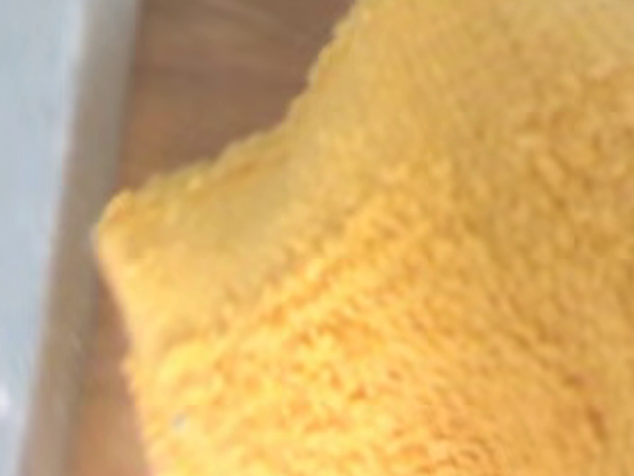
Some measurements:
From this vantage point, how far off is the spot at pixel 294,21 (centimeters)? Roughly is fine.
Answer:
18cm
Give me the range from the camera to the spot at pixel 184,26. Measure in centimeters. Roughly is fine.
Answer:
18cm
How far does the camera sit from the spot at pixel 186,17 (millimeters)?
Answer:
179mm
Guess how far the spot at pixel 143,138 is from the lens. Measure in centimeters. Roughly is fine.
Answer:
18cm
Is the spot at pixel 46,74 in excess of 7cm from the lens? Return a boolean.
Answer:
true
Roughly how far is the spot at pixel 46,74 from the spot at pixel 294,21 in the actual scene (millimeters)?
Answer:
32mm
